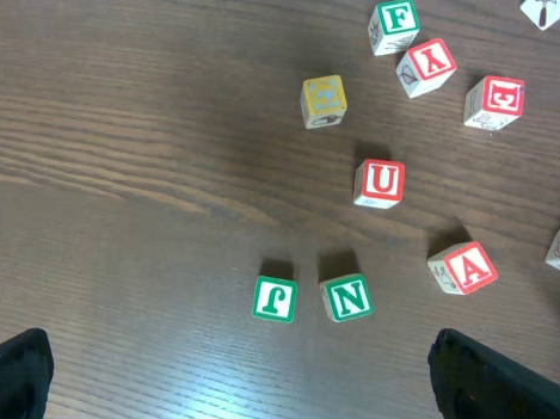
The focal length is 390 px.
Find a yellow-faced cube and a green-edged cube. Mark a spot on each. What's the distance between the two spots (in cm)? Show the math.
Yellow-faced cube: at (322, 94), depth ≈ 31.1 cm
Green-edged cube: at (275, 290), depth ≈ 28.8 cm
Offset across the image ≈ 15.8 cm
Depth offset = 31.1 − 28.8 = 2.3 cm
Total distance = √(offset across the image² + depth offset²) = √(15.8² + 2.3²) = 16.0 cm
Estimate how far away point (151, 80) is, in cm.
35.6
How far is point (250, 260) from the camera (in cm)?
32.3
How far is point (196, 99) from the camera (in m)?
0.350
